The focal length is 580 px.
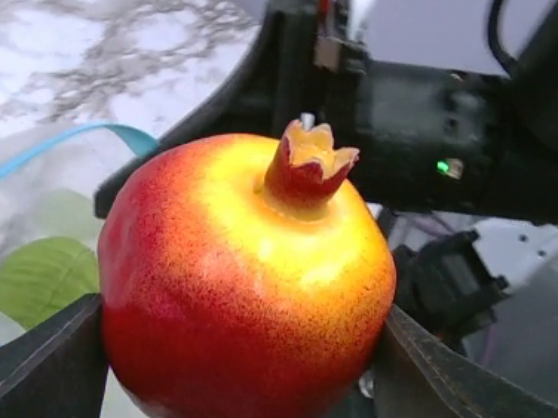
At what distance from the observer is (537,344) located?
0.711 m

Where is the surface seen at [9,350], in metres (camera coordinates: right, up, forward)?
(-0.049, -0.026, 0.102)

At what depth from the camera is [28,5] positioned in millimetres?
613

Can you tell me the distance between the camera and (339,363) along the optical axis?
0.116 metres

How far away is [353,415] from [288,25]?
0.429m

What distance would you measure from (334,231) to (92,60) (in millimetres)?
562

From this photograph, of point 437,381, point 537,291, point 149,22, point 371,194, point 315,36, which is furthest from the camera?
point 537,291

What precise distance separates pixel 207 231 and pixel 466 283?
1.409ft

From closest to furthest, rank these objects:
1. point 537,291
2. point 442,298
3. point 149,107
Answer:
point 442,298 < point 149,107 < point 537,291

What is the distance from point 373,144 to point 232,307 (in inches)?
4.68

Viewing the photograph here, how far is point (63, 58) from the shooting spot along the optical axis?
59.7 cm

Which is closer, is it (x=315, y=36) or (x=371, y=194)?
(x=315, y=36)

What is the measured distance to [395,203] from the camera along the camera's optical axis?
22.9 centimetres

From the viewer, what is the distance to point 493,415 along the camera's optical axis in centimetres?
7.7

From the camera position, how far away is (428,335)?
0.380ft

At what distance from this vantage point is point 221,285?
10.8cm

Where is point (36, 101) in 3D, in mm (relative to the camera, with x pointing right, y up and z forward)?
(-231, 102, 552)

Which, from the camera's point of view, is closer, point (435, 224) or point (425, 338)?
point (425, 338)

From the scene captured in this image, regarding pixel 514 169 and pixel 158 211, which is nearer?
pixel 158 211

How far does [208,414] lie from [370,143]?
12.4 centimetres

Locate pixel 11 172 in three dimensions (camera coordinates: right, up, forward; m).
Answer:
(-0.232, 0.031, 0.497)

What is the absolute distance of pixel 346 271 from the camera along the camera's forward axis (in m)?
0.116
